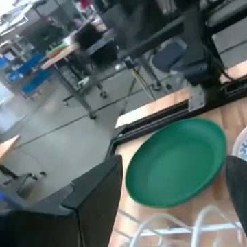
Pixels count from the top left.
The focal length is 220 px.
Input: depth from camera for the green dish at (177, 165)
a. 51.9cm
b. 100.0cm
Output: a
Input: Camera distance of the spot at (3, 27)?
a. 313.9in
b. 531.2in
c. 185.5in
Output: c
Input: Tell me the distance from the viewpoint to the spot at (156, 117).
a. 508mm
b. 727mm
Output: b
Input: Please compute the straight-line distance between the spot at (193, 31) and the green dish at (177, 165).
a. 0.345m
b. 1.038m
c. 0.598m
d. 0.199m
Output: a
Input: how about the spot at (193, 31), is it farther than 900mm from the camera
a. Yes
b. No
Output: b
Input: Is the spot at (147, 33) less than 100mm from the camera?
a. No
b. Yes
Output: a
